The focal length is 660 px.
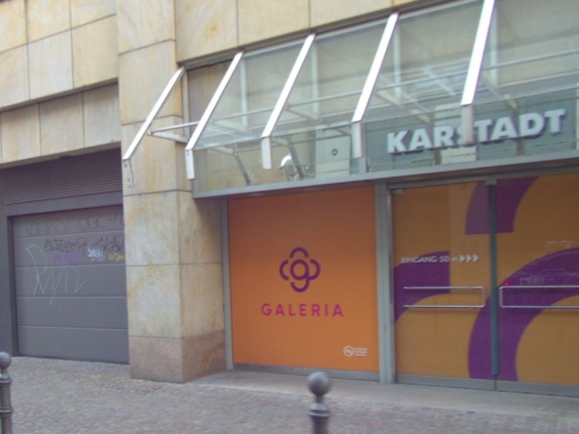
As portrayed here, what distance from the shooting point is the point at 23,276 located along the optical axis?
33.6ft

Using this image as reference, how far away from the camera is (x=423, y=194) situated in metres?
7.95

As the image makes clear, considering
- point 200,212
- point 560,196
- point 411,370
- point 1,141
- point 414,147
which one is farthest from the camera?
point 1,141

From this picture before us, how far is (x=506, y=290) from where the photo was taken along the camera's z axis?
7.45 metres

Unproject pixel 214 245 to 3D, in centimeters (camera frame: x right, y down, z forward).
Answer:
(-99, 36, 874)

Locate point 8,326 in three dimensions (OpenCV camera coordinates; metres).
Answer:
(-4.60, 1.73, 10.23)

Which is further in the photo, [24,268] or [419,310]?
[24,268]

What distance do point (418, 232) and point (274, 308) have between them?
1.99 m

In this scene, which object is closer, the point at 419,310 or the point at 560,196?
the point at 560,196

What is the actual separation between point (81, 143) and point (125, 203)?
133 cm

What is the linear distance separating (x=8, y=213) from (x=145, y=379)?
4.10 m

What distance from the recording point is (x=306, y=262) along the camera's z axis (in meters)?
8.52

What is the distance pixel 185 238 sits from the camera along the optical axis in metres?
8.17

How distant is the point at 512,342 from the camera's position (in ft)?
24.6

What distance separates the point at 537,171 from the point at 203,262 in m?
3.81

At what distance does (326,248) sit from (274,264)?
2.45 feet

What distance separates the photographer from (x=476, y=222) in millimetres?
7727

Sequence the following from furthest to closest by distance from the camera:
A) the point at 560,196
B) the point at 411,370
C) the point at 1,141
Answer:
the point at 1,141 > the point at 411,370 > the point at 560,196

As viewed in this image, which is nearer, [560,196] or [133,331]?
[560,196]

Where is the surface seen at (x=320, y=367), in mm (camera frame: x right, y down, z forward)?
(368, 1818, 8363)

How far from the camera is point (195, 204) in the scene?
835cm

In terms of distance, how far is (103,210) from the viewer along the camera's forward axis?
960 cm

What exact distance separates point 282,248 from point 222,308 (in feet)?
3.67
